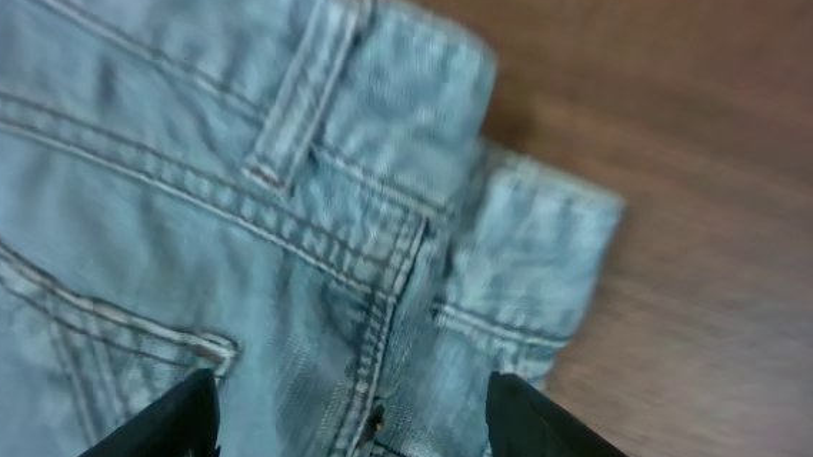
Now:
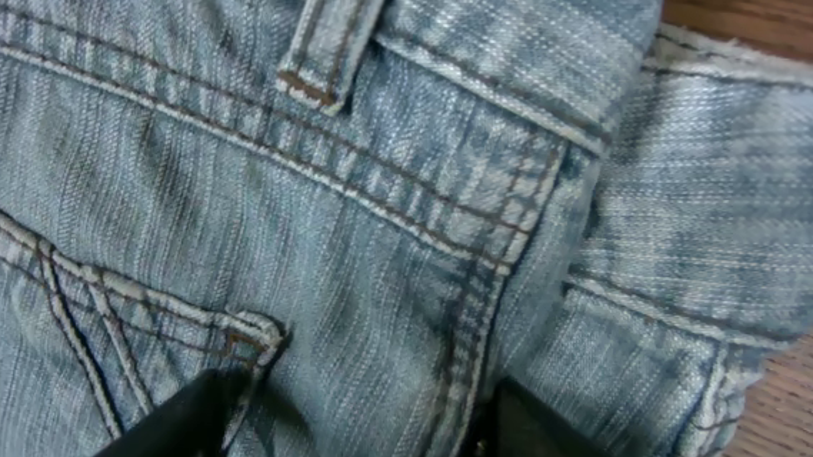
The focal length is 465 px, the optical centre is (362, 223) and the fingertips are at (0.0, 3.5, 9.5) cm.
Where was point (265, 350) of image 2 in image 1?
[222, 363]
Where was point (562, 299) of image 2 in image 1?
[432, 320]
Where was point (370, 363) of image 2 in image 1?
[302, 368]
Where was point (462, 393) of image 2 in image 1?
[365, 387]
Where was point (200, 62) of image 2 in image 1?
[189, 154]
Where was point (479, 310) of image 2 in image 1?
[378, 329]
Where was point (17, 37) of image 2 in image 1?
[49, 129]
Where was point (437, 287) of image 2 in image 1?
[350, 313]
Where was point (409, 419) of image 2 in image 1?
[328, 405]
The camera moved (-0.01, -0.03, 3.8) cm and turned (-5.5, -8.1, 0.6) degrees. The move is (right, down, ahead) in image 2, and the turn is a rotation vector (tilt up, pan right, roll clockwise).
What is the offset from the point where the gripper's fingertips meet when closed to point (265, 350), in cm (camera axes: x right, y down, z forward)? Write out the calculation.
In image 1: (222, 363)
Lens distortion: small
Without the rotation = (222, 363) rotated by (5.5, 8.1, -0.6) degrees = (295, 313)
Shift in y = 313 − 350 = -37 px
Pixels from centre = 313 − 223 = 90 px
Depth = (focal length × move down − pixels from centre × move ahead) ÷ shift = (465 × (-0.03) − 90 × 3.8) ÷ (-37) = (-13.95 − 342) ÷ (-37) = -355.95 ÷ (-37) = 9.6 cm
Right of the camera = (x − centre x) × depth ÷ focal length = (265 − 362) × 9.6 ÷ 465 = -2.0 cm
Down from the camera = (y − centre y) × depth ÷ focal length = (350 − 223) × 9.6 ÷ 465 = 2.6 cm
From the fingertips = (right, down, depth) − fingertips = (-2.0, 2.6, 9.6) − (0.0, 3.5, 9.5) = (-2.0, -0.9, 0.1) cm
Between the fingers? maybe
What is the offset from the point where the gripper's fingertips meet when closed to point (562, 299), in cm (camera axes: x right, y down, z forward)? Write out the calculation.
In image 1: (432, 320)
Lens distortion: small
Without the rotation = (432, 320) rotated by (5.5, 8.1, -0.6) degrees = (500, 275)
Shift in x = 500 − 562 = -62 px
Pixels from centre = 500 − 362 = 138 px
Depth = (focal length × move right − pixels from centre × move ahead) ÷ shift = (465 × (-0.01) − 138 × 3.8) ÷ (-62) = (-4.65 − 524.4) ÷ (-62) = -529.05 ÷ (-62) = 8.5 cm
Right of the camera = (x − centre x) × depth ÷ focal length = (562 − 362) × 8.5 ÷ 465 = 3.7 cm
Down from the camera = (y − centre y) × depth ÷ focal length = (299 − 223) × 8.5 ÷ 465 = 1.4 cm
From the fingertips = (right, down, depth) − fingertips = (3.7, 1.4, 8.5) − (0.0, 3.5, 9.5) = (3.7, -2.1, -1.0) cm
Between the fingers? no
